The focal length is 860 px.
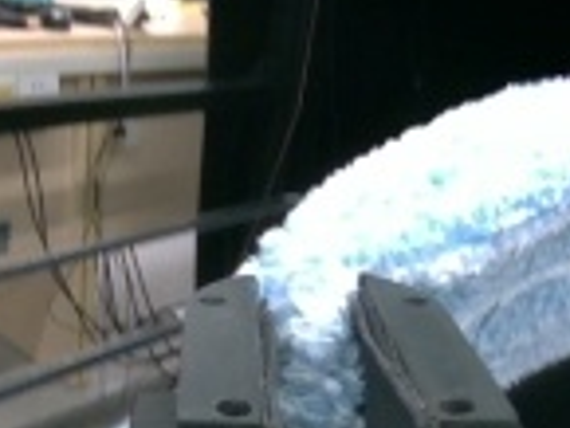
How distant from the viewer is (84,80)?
1.573 meters

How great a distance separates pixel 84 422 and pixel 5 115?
789 mm

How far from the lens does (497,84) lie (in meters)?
1.425

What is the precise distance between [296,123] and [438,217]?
1.395 m

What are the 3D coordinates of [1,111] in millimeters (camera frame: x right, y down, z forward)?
(-374, -134, 1119)

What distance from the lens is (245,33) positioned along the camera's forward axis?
1440mm

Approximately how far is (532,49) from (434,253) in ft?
4.371

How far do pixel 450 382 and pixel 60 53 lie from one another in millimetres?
1533

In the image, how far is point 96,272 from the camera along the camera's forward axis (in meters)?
1.763

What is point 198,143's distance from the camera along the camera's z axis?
5.757 feet

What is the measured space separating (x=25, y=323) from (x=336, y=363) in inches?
74.49

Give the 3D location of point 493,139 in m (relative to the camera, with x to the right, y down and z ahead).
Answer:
(0.034, -0.012, 0.146)

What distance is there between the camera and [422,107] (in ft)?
4.979

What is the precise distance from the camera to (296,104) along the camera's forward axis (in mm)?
1481

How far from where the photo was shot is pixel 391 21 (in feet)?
4.933

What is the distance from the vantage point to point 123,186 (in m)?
1.667

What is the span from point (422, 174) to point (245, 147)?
1.385 metres

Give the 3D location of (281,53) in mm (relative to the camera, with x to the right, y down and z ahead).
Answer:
(-10, -265, 1459)
